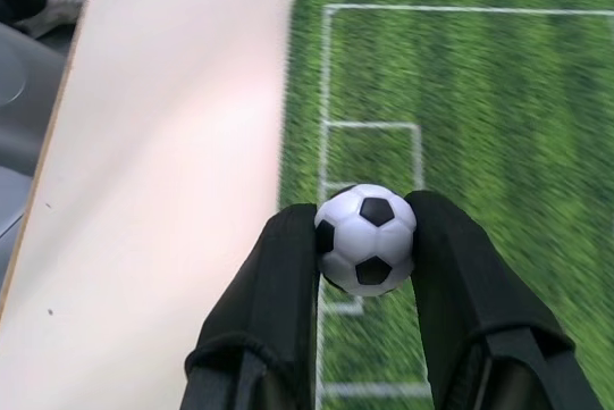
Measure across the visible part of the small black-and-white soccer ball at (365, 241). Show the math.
Physical size ≈ 2.2 cm
Opposite edges: (365, 184), (365, 295)
Size in the image = 295 - 184 = 111 px
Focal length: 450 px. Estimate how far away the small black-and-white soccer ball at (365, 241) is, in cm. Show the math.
Depth = focal length · physical size / size in the image = 450 · 2.2 / 111 = 8.9 cm
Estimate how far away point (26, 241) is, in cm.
13.6
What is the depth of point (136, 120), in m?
0.156
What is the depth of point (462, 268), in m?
0.069
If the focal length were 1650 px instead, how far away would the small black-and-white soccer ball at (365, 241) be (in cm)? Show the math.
Depth = focal length · physical size / size in the image = 1650 · 2.2 / 111 = 32.7 cm
